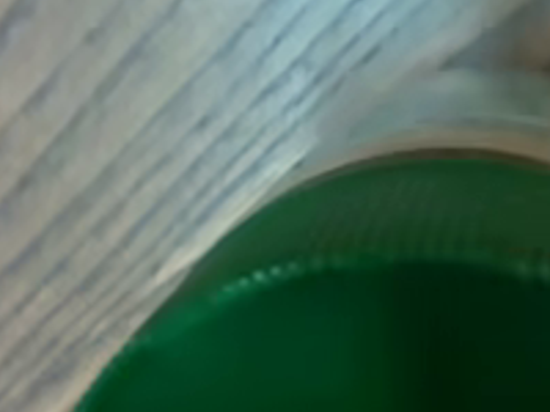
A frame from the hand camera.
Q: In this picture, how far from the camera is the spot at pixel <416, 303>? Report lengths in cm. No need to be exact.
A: approximately 6 centimetres
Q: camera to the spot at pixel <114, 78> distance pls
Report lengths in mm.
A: approximately 160 millimetres
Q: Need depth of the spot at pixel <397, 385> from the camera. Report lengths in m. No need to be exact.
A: approximately 0.06 metres
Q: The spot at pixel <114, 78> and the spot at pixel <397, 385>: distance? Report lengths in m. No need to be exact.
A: approximately 0.11 metres
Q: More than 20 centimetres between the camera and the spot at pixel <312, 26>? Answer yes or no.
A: no
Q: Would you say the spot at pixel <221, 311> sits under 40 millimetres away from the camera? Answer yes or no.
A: no
